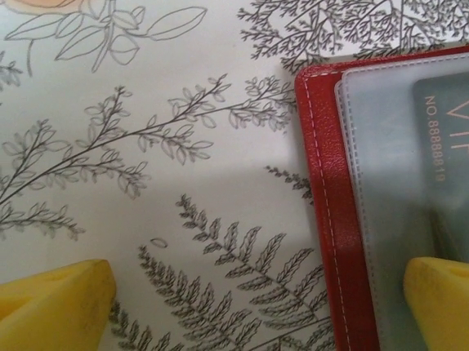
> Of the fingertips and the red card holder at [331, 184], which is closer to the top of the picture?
The red card holder at [331, 184] is nearer the top of the picture than the fingertips.
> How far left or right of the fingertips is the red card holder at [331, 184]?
Maybe 1.8 cm right.
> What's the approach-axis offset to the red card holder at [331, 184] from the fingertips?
I'd say 1.3 cm.
